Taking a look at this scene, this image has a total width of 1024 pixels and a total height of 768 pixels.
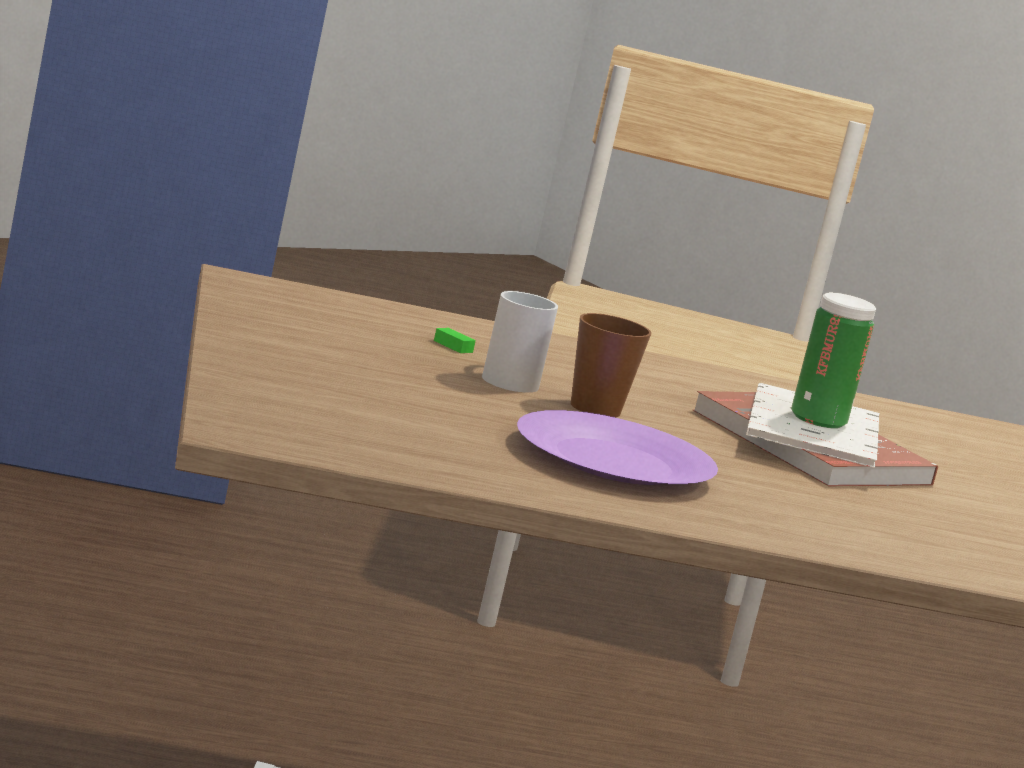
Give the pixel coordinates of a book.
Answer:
[810,437]

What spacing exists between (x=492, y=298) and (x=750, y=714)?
2.284 m

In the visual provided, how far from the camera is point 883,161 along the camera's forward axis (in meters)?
5.855

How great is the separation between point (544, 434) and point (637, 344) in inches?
7.79

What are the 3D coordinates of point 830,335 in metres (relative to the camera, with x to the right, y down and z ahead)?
(0.366, -0.056, 3.137)

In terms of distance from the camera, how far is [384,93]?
622.8cm

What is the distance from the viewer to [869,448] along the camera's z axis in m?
3.122

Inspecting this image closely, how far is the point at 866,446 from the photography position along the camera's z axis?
3.128 meters

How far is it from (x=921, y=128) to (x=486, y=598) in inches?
81.58

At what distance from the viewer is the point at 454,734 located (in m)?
3.704

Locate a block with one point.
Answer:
(454,340)

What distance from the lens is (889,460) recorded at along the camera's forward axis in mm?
3129

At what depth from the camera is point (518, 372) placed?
3.143 meters

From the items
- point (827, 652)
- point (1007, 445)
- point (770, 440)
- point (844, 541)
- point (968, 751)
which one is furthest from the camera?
point (827, 652)

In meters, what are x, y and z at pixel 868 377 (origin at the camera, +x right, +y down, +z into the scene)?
(0.770, -0.014, 5.891)

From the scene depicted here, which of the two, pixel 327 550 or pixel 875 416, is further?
pixel 327 550

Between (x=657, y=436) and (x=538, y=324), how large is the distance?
20.4 centimetres

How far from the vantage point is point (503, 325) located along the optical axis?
3138 millimetres

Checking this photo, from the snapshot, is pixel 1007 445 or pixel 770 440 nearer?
pixel 770 440
